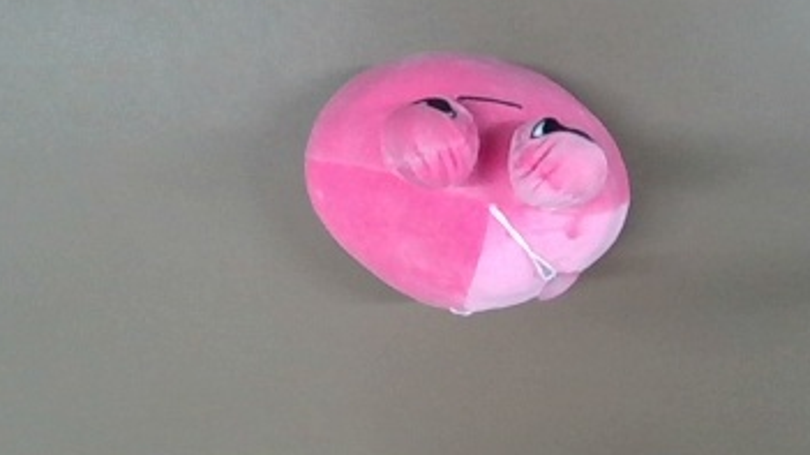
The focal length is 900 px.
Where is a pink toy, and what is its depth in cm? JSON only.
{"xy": [467, 178], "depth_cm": 45.9}
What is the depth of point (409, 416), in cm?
63.0
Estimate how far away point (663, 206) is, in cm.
61.2
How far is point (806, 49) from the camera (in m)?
0.598
